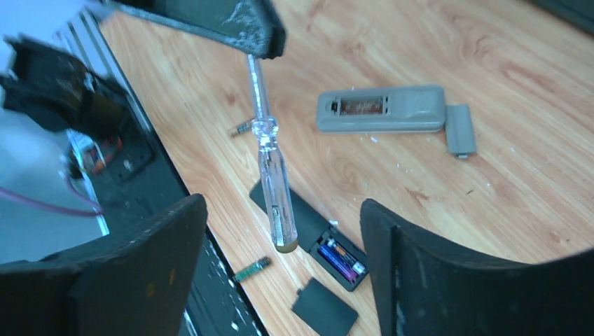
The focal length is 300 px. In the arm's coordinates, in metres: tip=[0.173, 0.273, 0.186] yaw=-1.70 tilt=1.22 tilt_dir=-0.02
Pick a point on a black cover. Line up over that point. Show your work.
Black cover: pixel (328, 315)
Where the gripper would land: (286, 205)
Offset right in the picture ≈ -0.013 m (measured parallel to the ground, though from here the point appears right of the landing spot)
Offset up in the picture ≈ -0.073 m
Picture right, in the arm's axes = (cos(yaw), sin(yaw)) = (cos(-1.70), sin(-1.70)) = (-0.129, -0.992)
Picture up, in the arm's axes = (-sin(yaw), cos(yaw)) = (0.992, -0.129)
Move = offset right × picture right + offset up × picture up = -0.013 × (-0.129, -0.992) + (-0.073) × (0.992, -0.129) = (-0.071, 0.022) m
Target = tip + move = (0.173, 0.273) + (-0.071, 0.022) = (0.102, 0.295) m
Distance to move = √((-0.071)² + 0.022²) = 0.074 m
Lined up before the move (within 0.02 m)? 0.074 ≥ 0.02, so no
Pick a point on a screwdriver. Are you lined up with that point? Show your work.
Screwdriver: pixel (265, 125)
Where the gripper would land: (286, 205)
Offset right in the picture ≈ -0.003 m
Offset up in the picture ≈ 0.034 m
Picture right, in the arm's axes = (cos(yaw), sin(yaw)) = (cos(-1.70), sin(-1.70)) = (-0.129, -0.992)
Picture up, in the arm's axes = (-sin(yaw), cos(yaw)) = (0.992, -0.129)
Move = offset right × picture right + offset up × picture up = -0.003 × (-0.129, -0.992) + 0.034 × (0.992, -0.129) = (0.034, -0.001) m
Target = tip + move = (0.173, 0.273) + (0.034, -0.001) = (0.207, 0.272) m
Distance to move = √(0.034² + (-0.001)²) = 0.034 m
Lined up (within 0.02 m)? 0.034 ≥ 0.02, so no
